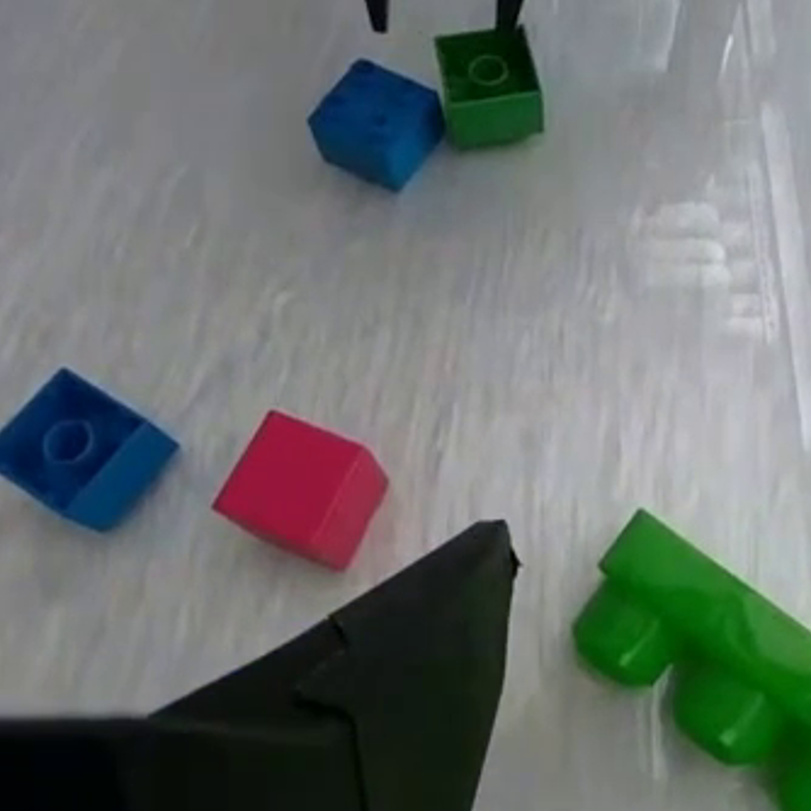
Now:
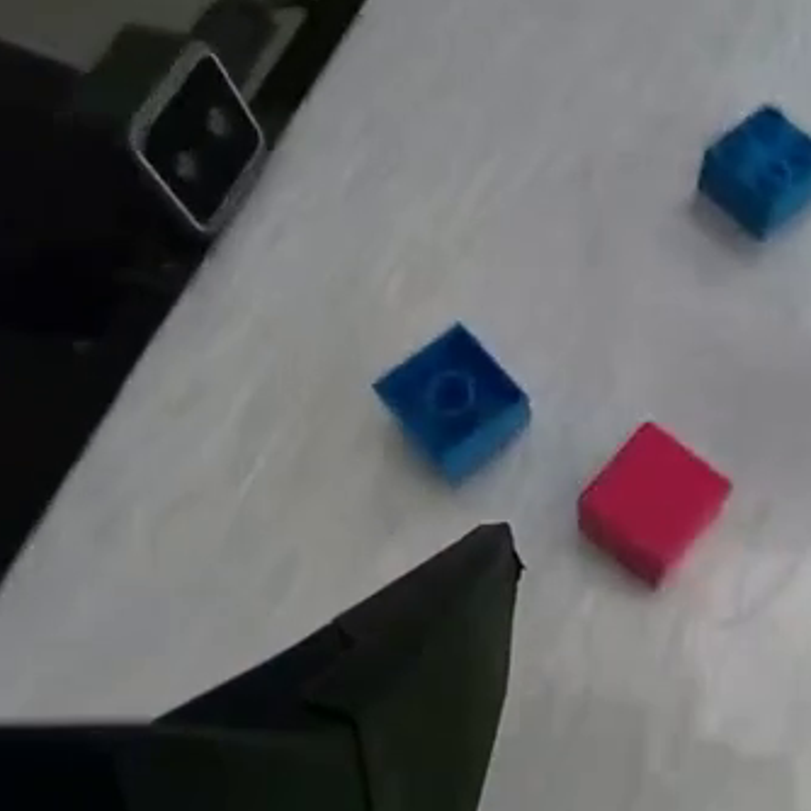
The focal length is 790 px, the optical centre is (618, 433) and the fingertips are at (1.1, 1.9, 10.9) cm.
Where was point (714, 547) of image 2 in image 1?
[394, 513]
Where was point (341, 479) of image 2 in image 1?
out of view
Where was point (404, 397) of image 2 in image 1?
[17, 459]
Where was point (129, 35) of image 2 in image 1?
out of view
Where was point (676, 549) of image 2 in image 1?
[323, 528]
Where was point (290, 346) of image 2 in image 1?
out of view
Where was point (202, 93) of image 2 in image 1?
out of view
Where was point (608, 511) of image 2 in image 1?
[243, 510]
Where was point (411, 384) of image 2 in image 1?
[23, 445]
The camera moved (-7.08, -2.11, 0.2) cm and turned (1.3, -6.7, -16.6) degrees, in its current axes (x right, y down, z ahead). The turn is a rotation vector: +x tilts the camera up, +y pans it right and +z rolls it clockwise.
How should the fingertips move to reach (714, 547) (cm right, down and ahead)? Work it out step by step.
In image 1: (394, 513)
Lens distortion: small
Without the rotation = (394, 513) rotated by (-1.3, 6.7, 16.6) degrees = (474, 476)
Shift in x = 474 - 714 = -240 px
Pixels from centre = 474 - 618 = -144 px
Depth = (focal length · move right - pixels from centre · move ahead) / shift = (790 · (-7.08) - (-144) · 0.2) / (-240) = (-5593.2 - (-28.8)) / (-240) = -5564.4 / (-240) = 23.2 cm
Right of the camera = (x - centre x) · depth / focal length = (714 - 618) · 23.2 / 790 = 2.8 cm
Down from the camera = (y - centre y) · depth / focal length = (547 - 433) · 23.2 / 790 = 3.3 cm
Offset = (right, down, depth) - fingertips = (2.8, 3.3, 23.2) - (1.1, 1.9, 10.9) = (1.7, 1.4, 12.3) cm
If I closed now, would that point be between the fingertips? no
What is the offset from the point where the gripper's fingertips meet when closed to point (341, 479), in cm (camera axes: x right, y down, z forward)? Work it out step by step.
In image 1: out of view, so can't triangulate
Depth ≈ 23.5 cm
Right of the camera = (x - centre x) · depth / focal length = (341 - 618) · 23.5 / 790 = -8.2 cm
Down from the camera = (y - centre y) · depth / focal length = (479 - 433) · 23.5 / 790 = 1.4 cm
Offset = (right, down, depth) - fingertips = (-8.2, 1.4, 23.5) - (1.1, 1.9, 10.9) = (-9.3, -0.5, 12.6) cm
If I closed now, would that point be between the fingertips? no
